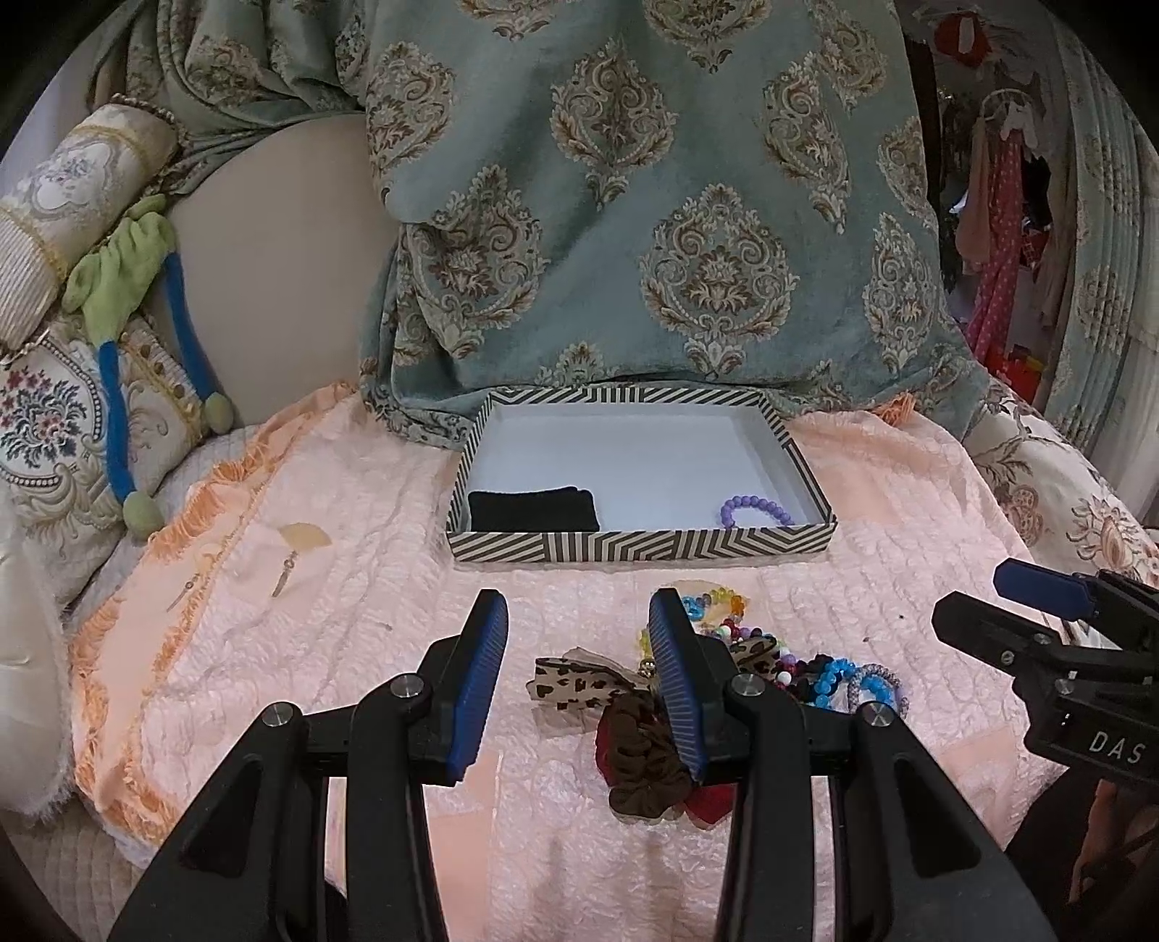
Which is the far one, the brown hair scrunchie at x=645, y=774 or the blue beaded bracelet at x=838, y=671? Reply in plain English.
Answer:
The blue beaded bracelet, I'd say.
